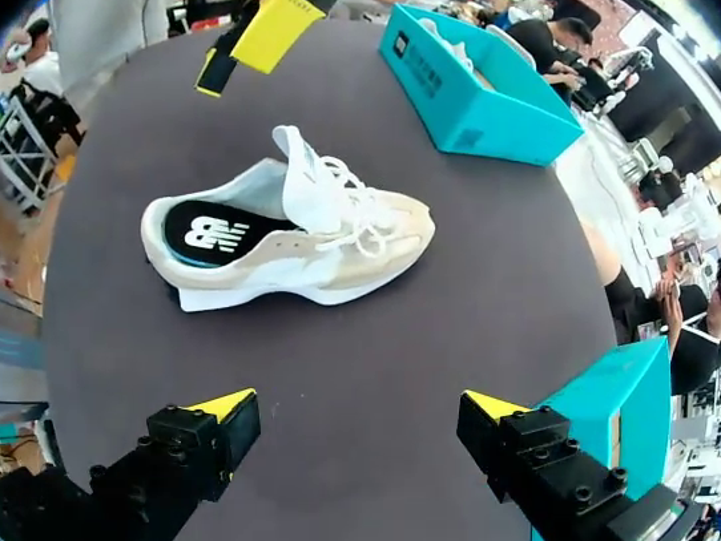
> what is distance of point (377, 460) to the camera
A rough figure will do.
0.24 metres
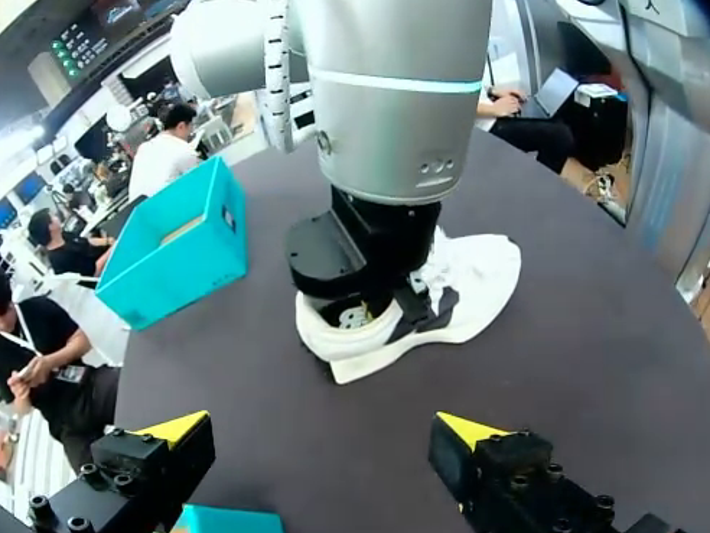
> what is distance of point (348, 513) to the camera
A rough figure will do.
0.24 metres
